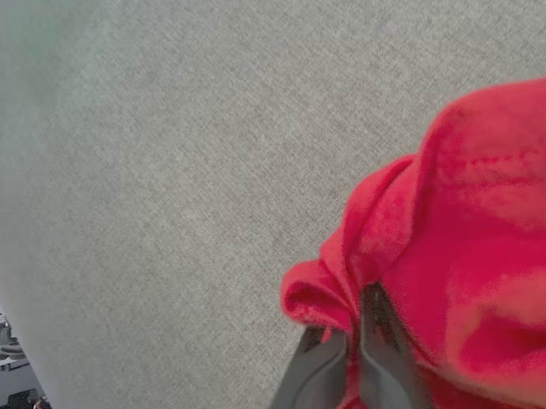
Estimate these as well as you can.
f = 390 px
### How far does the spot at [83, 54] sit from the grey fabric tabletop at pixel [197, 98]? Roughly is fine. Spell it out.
Four inches

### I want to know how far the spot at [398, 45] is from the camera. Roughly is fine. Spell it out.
Six inches

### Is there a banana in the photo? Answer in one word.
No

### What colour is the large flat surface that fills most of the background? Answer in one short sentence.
The surface is grey.

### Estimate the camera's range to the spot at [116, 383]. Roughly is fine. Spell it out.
Eight inches

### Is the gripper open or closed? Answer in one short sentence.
The gripper is closed on a fold of cloth.

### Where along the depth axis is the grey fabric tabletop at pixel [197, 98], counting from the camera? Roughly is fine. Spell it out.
Eight inches

